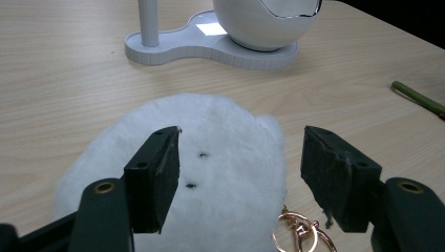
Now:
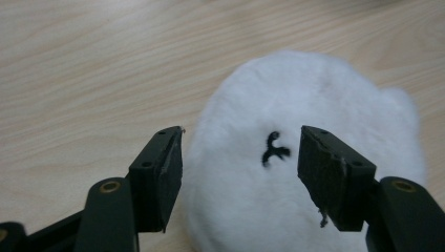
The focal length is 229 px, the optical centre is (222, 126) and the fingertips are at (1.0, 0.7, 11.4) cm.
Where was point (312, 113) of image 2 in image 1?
[199, 133]
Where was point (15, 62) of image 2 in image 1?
out of view
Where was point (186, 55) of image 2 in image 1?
[106, 98]
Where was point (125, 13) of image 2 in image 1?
[65, 70]
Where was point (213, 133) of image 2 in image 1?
[103, 144]
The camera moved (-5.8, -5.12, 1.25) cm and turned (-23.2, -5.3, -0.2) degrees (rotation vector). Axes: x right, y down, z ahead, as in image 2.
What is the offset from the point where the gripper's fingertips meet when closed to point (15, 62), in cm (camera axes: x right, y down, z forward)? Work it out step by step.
In image 1: out of view, so can't triangulate
Estimated depth ≈ 16.7 cm
Right of the camera ≈ -15.3 cm
Down from the camera ≈ -4.7 cm
Offset = (right, down, depth) − fingertips = (-15.3, -4.7, 16.7) − (1.0, 0.7, 11.4) = (-16.3, -5.4, 5.3) cm
Between the fingers? no
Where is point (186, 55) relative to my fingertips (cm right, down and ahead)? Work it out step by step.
In image 1: (106, 98)
Lens distortion: small
Without the rotation = (106, 98) rotated by (23.2, 5.3, 0.2) degrees = (118, -4)
Parallax in x = 118 − 186 = -68 px
Pixels from centre = 118 − 222 = -104 px
Depth = (focal length × move right − pixels from centre × move ahead) ÷ parallax = (229 × (-5.8) − (-104) × 1.25) ÷ (-68) = (-1328.2 − (-130)) ÷ (-68) = -1198.2 ÷ (-68) = 17.6 cm
Right of the camera = (x − centre x) × depth ÷ focal length = (186 − 222) × 17.6 ÷ 229 = -2.8 cm
Down from the camera = (y − centre y) × depth ÷ focal length = (55 − 126) × 17.6 ÷ 229 = -5.5 cm
Offset = (right, down, depth) − fingertips = (-2.8, -5.5, 17.6) − (1.0, 0.7, 11.4) = (-3.8, -6.2, 6.2) cm
Between the fingers? no
